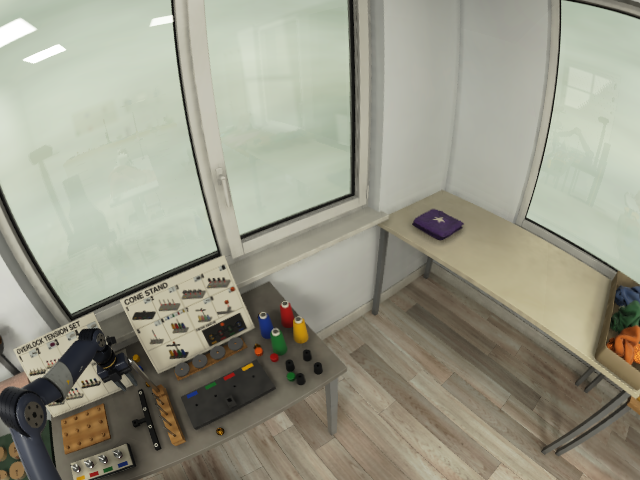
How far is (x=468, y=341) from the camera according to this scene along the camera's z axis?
1.787 meters

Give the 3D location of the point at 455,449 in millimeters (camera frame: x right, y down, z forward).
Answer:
(748, 1156, 1185)

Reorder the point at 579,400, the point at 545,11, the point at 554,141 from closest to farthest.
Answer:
1. the point at 545,11
2. the point at 579,400
3. the point at 554,141

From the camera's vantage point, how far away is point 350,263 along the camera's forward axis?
170.7 cm

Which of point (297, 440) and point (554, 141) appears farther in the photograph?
point (554, 141)

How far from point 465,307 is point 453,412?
903 mm

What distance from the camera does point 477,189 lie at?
1.773 metres

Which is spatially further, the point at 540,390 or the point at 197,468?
the point at 540,390

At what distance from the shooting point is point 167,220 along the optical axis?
261.9 centimetres

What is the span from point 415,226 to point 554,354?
1.518 m

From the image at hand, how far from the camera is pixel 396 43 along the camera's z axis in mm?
1152

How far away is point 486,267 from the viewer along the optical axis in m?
1.245

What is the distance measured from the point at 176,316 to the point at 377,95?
4.345ft

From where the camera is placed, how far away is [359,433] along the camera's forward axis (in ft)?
4.420

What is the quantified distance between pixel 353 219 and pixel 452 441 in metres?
1.405

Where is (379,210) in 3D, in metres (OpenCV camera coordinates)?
(0.343, -0.170, 1.644)

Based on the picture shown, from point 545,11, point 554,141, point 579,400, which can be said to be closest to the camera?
point 545,11

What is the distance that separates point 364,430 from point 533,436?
1.068 metres

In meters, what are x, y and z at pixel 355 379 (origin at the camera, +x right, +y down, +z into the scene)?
(0.219, 0.862, 1.643)

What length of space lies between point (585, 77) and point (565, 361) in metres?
2.710

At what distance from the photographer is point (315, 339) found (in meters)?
1.013

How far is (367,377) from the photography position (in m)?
1.649

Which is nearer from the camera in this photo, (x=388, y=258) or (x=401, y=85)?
(x=401, y=85)
